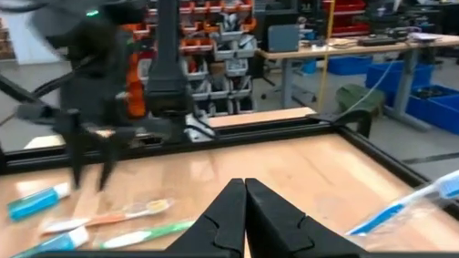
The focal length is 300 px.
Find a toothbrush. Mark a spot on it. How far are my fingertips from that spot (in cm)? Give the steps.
Where the fingertips would meet: at (243, 189), depth ≈ 10.9 cm
Toothbrush: at (157, 206), depth ≈ 46.2 cm
Ahead = object depth - fingertip depth = 46.2 - 10.9 = 35.3 cm
Right of the fingertips ≈ -10.1 cm
Down from the fingertips ≈ 8.7 cm
Total distance = √(ahead² + right² + down²) = √(35.3² + (-10.1)² + 8.7²) = 37.7 cm
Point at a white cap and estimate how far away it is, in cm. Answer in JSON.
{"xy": [78, 234], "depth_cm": 40.5}
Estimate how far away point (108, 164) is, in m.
0.361
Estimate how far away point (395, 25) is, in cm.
257.8
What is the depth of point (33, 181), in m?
0.547
